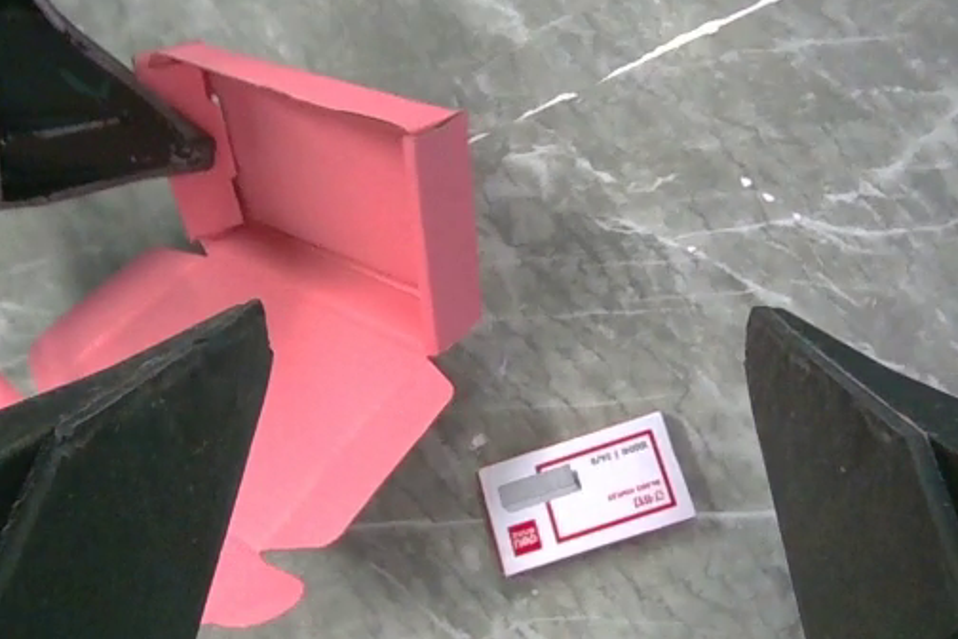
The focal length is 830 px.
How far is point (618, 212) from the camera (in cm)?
33.3
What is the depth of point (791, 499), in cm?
12.3
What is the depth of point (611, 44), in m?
0.359
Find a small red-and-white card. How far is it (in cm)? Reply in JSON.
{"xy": [582, 493], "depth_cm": 28.4}
